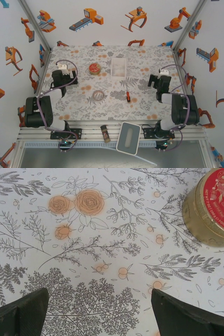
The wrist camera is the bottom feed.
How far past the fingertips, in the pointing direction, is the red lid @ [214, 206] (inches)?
Roughly 4.2 in

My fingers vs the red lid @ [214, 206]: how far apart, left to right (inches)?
Right: 5.4 in

